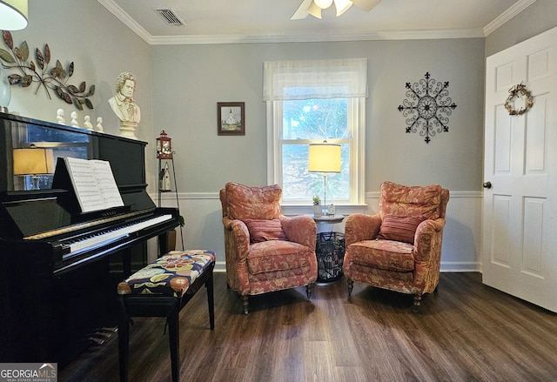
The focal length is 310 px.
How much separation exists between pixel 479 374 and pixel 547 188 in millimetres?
1600

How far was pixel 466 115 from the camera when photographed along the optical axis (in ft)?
10.8

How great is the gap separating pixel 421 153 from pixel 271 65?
186 centimetres

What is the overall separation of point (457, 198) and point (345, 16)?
7.22 feet

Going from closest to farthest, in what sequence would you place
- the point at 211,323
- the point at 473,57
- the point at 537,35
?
the point at 211,323
the point at 537,35
the point at 473,57

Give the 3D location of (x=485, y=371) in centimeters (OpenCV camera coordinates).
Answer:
(111, 97, 166)

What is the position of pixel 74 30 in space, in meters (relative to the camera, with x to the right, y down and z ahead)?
(-1.49, -1.18, 2.26)

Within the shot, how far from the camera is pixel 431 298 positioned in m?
2.62

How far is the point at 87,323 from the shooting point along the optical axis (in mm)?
1838

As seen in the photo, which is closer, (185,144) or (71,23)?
(71,23)

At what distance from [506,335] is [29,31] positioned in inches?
139

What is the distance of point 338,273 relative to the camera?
3062mm

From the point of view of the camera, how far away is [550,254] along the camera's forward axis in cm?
238

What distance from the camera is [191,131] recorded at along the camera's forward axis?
3.42 m

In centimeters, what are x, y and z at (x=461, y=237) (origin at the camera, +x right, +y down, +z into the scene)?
(198, 50, 334)

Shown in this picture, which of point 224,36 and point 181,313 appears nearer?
point 181,313

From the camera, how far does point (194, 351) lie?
1.87 metres

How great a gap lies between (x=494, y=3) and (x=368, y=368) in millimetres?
3152

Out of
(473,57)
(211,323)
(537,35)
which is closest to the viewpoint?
(211,323)

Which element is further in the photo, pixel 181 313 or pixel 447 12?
pixel 447 12

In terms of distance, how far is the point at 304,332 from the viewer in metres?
2.08

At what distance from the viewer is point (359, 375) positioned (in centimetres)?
164

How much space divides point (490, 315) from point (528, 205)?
0.96 meters
